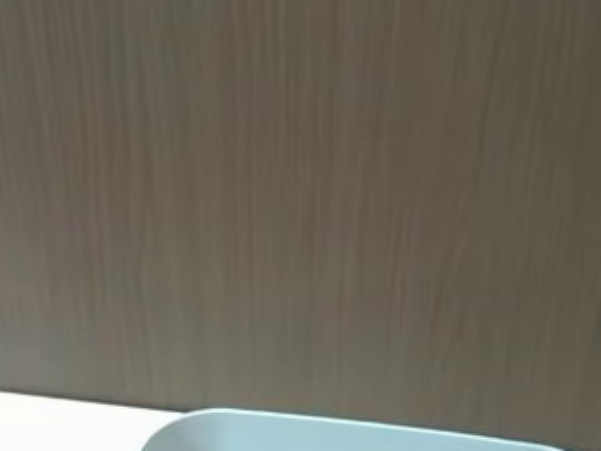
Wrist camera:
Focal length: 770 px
Input: which is deeper the point at (x=344, y=132) or the point at (x=165, y=415)
Tell me briefly.
Output: The point at (x=165, y=415), I'd say.
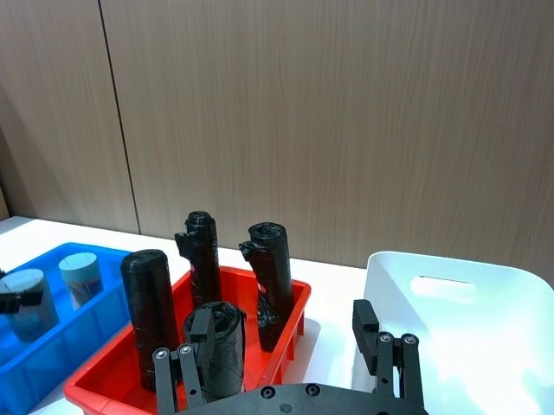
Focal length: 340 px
Input: which is deeper the point at (x=243, y=176) or the point at (x=462, y=143)
Tell me briefly.
Output: The point at (x=243, y=176), I'd say.
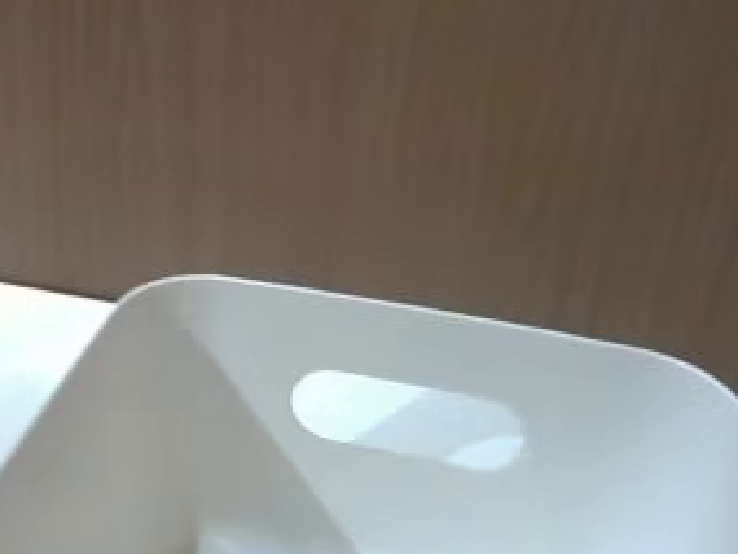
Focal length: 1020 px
Input: which is deeper the point at (x=423, y=53) or the point at (x=451, y=397)
Tell me briefly.
Output: The point at (x=423, y=53), I'd say.
